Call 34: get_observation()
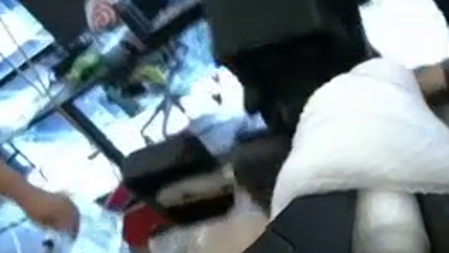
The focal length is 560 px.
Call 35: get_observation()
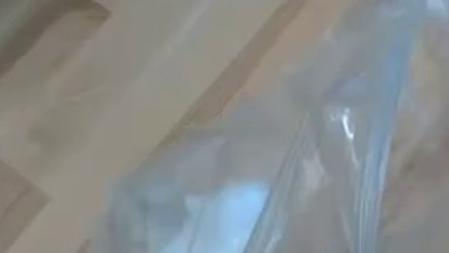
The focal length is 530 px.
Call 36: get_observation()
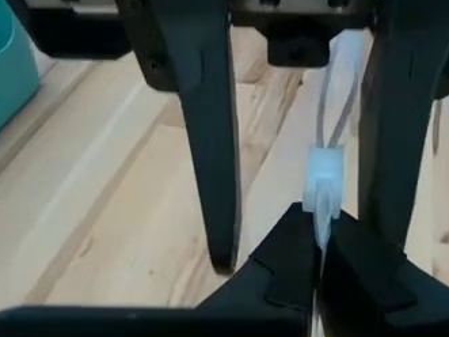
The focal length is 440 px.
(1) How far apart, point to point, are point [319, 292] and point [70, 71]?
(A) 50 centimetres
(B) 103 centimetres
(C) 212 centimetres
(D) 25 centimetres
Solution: A
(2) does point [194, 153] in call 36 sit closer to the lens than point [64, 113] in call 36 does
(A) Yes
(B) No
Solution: A
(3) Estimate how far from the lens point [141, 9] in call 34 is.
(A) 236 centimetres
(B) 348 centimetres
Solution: A
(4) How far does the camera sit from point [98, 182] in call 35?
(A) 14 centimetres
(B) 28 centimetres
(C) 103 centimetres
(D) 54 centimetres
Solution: B
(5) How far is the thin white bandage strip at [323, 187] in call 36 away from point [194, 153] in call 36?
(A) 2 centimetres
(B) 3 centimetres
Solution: B
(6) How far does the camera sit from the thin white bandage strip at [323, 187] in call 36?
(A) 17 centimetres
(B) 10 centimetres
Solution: B
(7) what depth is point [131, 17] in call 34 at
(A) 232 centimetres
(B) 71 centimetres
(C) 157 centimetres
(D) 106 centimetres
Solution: A
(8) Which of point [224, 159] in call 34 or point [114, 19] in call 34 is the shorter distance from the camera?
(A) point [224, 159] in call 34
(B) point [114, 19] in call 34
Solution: A
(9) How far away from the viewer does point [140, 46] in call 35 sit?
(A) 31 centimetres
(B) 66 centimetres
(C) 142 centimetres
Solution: A
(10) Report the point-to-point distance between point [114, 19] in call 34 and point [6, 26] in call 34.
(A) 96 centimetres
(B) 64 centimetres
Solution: A
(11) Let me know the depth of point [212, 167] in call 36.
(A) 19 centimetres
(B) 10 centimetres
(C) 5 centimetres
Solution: B
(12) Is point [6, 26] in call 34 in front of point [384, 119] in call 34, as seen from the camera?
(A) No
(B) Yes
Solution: A
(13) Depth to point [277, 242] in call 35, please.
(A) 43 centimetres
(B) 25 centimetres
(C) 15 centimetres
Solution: B
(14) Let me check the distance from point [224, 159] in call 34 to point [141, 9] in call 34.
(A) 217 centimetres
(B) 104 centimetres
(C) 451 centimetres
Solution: A
